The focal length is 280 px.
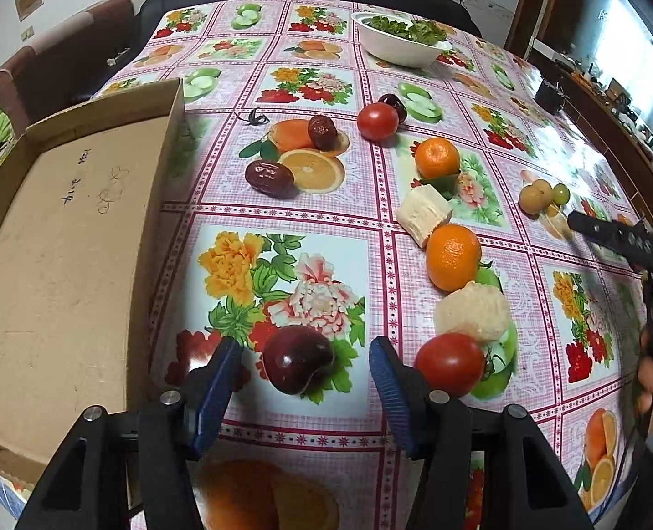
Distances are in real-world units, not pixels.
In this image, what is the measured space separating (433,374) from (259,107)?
0.247 meters

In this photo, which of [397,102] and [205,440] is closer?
[205,440]

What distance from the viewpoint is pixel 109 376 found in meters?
0.098

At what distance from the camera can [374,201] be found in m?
0.179

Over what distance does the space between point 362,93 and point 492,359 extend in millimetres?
266

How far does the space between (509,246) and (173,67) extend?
42.3 cm

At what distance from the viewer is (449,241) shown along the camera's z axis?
132 mm

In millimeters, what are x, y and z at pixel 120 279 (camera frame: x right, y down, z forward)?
(-112, 7, 123)

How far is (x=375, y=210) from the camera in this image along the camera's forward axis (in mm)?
175

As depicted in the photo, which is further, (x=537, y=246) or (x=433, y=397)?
(x=537, y=246)

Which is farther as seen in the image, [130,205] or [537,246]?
[537,246]

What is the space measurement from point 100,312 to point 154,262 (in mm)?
43

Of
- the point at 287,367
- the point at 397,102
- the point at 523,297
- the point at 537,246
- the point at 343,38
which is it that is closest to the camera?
the point at 287,367

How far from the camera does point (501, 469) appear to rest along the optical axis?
0.049 meters

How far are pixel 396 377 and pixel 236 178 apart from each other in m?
0.154

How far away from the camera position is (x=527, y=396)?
0.121m

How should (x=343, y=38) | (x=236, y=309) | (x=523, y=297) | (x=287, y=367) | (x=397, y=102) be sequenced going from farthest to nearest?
(x=343, y=38)
(x=397, y=102)
(x=523, y=297)
(x=236, y=309)
(x=287, y=367)

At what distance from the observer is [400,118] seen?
21.5 centimetres

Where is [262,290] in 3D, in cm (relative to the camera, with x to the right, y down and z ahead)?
(-3.2, 1.3, 13.9)

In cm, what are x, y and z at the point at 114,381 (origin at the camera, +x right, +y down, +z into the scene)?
(-10.0, 5.6, 9.7)

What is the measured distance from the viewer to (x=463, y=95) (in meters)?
0.294

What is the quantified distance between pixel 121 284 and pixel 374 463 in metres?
0.156

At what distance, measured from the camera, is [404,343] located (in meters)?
0.134
